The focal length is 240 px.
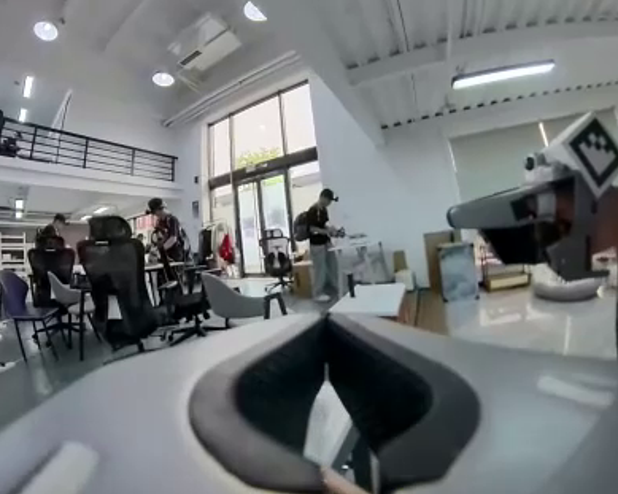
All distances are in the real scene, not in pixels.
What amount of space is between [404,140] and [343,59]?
2.296 meters

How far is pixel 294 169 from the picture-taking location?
506.3cm

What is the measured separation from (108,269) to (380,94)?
133.81 inches

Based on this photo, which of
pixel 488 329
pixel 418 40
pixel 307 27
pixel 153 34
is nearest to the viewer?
pixel 307 27

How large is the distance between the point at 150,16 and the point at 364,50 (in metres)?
5.059

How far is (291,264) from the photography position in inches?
166.98

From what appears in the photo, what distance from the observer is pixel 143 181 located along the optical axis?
17.863ft

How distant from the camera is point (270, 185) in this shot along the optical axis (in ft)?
17.602

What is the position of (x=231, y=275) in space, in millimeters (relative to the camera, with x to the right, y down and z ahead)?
(-1831, 706, 5648)

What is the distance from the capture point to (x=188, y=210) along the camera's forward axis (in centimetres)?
621.0

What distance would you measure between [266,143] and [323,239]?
10.755ft

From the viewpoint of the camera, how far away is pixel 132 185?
17.062 feet

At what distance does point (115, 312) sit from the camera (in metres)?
1.401

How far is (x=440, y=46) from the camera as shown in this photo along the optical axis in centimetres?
157.3

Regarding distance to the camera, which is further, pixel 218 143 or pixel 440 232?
pixel 218 143

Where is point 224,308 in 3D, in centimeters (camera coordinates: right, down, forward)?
(-50.1, 38.1, 142.6)

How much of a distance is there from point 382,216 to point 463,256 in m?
1.533

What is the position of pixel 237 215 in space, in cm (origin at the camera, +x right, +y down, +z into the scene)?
(-178.8, -75.7, 584.5)

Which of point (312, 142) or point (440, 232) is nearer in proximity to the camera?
point (440, 232)

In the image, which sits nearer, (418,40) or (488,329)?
(418,40)

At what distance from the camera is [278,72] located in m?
4.438

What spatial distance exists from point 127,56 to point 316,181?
5853mm

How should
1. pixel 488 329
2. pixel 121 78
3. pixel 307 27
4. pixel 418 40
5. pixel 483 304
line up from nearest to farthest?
1. pixel 307 27
2. pixel 418 40
3. pixel 488 329
4. pixel 483 304
5. pixel 121 78
